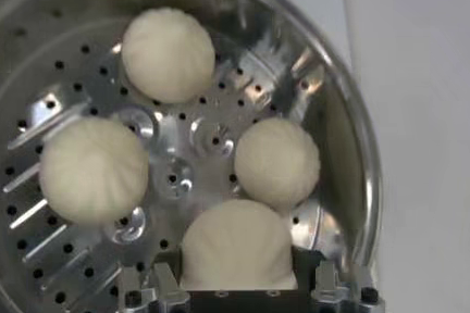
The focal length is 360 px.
In this image, the depth of the cream-white steamed baozi at (95, 162) is roughly 9 in.
Edge to edge, the cream-white steamed baozi at (95, 162) spans 3 in.
